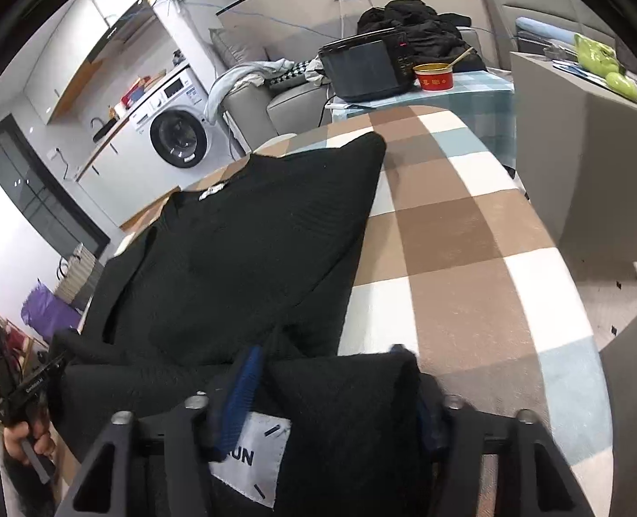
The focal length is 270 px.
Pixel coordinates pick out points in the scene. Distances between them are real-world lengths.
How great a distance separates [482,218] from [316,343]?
14.6cm

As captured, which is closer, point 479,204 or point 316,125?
point 479,204

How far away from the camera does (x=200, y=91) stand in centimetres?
132.3

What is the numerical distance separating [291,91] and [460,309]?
1.465 meters

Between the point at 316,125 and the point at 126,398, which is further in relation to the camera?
the point at 316,125

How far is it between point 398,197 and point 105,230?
117.36 inches

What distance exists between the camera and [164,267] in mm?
279

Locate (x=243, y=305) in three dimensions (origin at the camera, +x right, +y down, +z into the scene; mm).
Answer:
(-53, 32, 181)

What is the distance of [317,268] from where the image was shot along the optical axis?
0.176 meters

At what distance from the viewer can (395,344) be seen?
13.6 cm

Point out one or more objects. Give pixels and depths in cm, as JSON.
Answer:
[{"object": "red bowl", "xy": [434, 78], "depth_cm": 56.9}]

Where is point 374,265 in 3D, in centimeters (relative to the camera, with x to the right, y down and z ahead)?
(3.8, 0.4, 17.9)

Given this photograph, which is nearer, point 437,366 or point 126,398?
point 437,366

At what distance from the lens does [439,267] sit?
157 millimetres

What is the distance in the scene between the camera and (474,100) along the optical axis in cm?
55.5

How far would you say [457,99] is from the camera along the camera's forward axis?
0.568m

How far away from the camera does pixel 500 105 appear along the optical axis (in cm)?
53.8

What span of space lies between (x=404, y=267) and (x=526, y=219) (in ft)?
0.337
